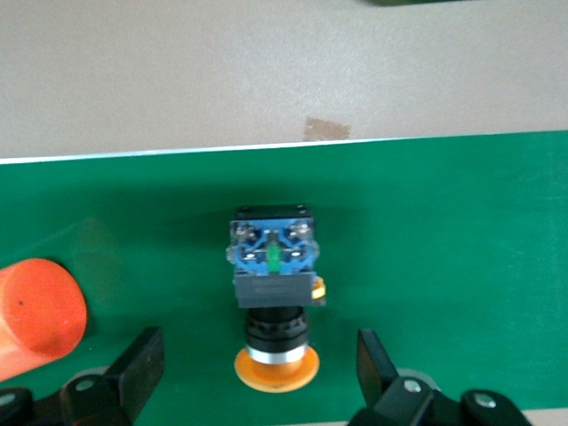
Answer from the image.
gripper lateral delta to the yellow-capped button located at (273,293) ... right 0.5 cm
